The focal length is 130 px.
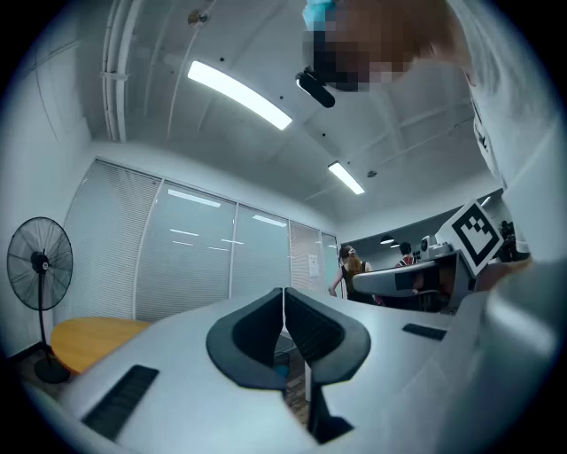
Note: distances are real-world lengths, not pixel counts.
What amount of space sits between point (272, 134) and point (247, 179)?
0.964 m

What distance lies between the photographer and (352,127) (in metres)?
2.071

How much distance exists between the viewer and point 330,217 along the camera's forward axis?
388.7 cm

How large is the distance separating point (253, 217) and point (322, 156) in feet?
6.465

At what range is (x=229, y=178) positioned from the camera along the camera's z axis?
1.964m

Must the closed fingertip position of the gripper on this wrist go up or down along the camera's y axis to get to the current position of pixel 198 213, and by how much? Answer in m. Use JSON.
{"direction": "up", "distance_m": 0.219}

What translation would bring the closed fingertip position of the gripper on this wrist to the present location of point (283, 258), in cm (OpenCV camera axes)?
(-1.9, 49.3, 212.8)

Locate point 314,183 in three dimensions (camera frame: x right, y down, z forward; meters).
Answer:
(0.803, -1.122, 3.412)

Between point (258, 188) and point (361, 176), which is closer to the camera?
point (258, 188)

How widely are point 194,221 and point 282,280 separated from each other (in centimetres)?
156.2

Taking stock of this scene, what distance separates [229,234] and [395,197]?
3971 millimetres

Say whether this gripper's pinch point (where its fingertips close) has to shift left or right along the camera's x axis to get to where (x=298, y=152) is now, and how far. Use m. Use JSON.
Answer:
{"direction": "right", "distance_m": 0.289}

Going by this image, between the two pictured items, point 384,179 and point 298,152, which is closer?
point 298,152

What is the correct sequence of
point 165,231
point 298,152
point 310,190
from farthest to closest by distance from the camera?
point 310,190 → point 298,152 → point 165,231

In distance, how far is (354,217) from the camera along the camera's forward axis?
3664mm

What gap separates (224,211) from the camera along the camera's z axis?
1782 millimetres

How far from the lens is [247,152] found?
2.366 metres

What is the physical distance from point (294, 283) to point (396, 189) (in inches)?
138.45

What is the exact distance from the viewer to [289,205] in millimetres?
2767

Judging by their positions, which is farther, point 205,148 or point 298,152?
point 298,152

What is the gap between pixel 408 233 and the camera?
4.608m

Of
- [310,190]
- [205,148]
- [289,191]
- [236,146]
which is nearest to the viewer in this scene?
[205,148]

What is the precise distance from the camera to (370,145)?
2.357m

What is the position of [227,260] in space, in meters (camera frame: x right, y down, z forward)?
(-0.727, 0.437, 1.627)

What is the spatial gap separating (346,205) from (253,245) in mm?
3230

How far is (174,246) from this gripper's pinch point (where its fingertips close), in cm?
167.7

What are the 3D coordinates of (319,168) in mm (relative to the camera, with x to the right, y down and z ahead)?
(828, -1357, 2919)
